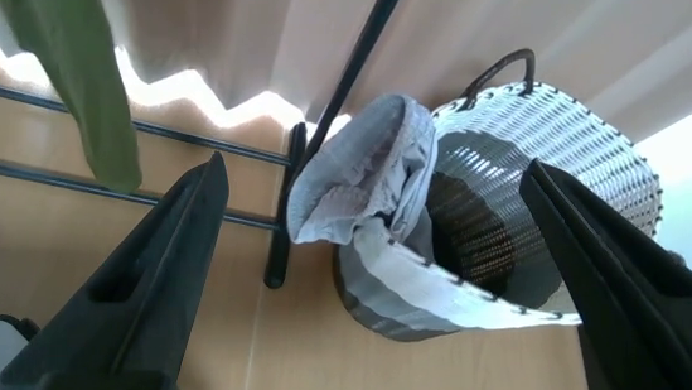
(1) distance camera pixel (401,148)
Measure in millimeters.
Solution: I'd estimate 442 millimeters.
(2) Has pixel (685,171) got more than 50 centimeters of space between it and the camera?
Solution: yes
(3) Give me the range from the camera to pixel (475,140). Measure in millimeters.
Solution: Somewhere near 817 millimeters.
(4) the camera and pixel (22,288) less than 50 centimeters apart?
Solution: no
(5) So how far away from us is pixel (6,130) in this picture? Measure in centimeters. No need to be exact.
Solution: 75 centimeters, roughly.
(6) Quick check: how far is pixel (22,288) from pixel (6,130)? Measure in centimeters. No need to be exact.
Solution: I'd say 29 centimeters.
